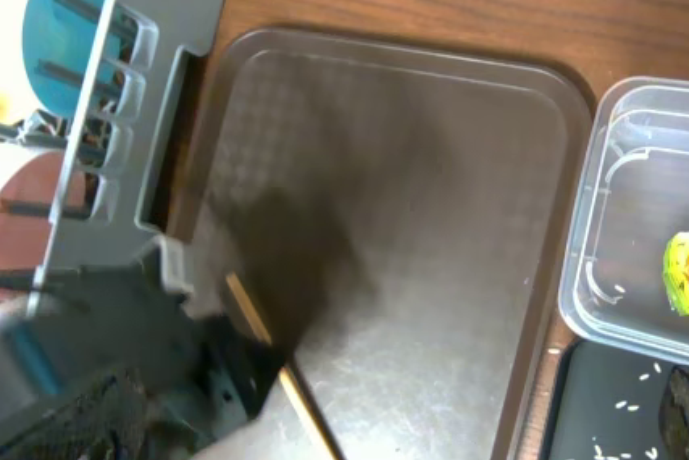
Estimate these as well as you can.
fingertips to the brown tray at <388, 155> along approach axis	30.8 cm.
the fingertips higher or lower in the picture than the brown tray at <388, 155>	Lower.
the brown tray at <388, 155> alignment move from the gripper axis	Left 0.8 cm, down 5.1 cm.
